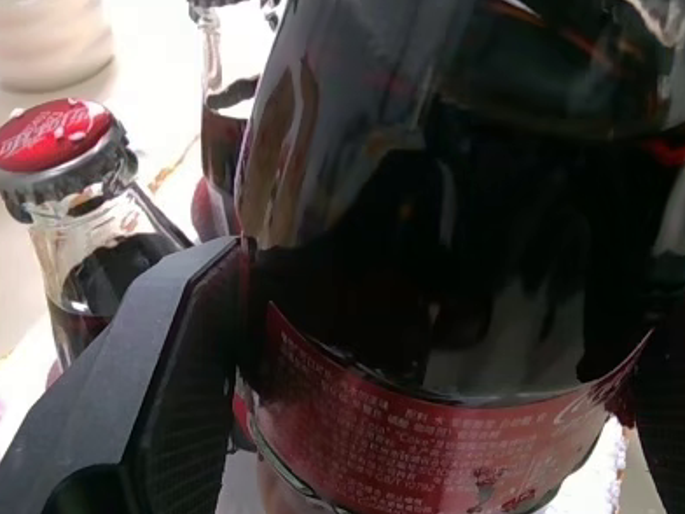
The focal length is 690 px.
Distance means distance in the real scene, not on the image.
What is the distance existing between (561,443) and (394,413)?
0.023m

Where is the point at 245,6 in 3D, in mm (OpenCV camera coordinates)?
(-30, -78, 210)

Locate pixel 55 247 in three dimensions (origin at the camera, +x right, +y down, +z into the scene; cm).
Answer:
(-7.1, -0.3, 17.1)

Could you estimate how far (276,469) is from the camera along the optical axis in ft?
0.321

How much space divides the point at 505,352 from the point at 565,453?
0.024m

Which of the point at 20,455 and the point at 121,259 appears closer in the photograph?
the point at 20,455

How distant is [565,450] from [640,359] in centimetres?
1.5

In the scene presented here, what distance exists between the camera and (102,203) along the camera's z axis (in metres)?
0.158

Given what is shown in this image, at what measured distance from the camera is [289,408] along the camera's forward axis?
0.284 ft

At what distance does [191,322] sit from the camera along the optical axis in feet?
0.243

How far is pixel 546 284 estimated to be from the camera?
6.8 centimetres

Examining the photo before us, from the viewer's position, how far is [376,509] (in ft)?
0.288

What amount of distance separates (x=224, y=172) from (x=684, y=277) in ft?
0.621

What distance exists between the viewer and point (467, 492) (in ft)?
0.274

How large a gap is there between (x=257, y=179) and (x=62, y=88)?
48.0 cm

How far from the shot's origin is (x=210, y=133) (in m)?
0.245

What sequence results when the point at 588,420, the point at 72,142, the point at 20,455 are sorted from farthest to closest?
1. the point at 72,142
2. the point at 588,420
3. the point at 20,455

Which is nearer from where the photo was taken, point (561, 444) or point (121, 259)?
point (561, 444)

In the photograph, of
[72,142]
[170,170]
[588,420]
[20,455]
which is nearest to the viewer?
[20,455]

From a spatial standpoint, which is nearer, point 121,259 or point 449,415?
point 449,415

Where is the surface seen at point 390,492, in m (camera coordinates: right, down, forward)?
(0.006, 0.028, 0.084)

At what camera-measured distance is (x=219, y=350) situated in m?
0.084

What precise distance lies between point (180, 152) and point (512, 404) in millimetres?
386
